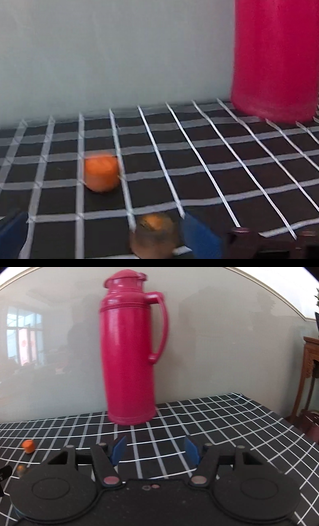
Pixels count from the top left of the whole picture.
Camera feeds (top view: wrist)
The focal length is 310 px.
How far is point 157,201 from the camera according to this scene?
0.247 metres

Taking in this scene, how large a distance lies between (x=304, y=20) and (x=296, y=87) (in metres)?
0.088

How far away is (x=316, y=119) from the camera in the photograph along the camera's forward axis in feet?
1.298

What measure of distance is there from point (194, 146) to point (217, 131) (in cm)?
4.8

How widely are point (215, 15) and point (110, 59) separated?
17.0 cm

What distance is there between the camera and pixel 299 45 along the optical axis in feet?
1.151

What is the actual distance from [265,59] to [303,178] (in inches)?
6.49

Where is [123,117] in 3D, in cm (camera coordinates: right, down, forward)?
(-4.8, -1.6, 39.9)

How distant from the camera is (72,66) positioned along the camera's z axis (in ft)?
1.346

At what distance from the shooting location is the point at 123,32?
410mm

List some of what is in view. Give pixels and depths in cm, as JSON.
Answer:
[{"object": "brown fruit", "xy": [153, 237], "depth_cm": 18.4}]

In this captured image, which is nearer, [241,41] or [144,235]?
[144,235]

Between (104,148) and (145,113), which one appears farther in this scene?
(145,113)

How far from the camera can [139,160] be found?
0.305 metres

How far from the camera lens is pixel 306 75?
367 mm

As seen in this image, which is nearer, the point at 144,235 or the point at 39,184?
the point at 144,235

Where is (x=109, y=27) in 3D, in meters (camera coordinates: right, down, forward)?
(-0.066, -0.141, 0.402)

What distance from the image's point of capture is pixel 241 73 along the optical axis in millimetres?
406
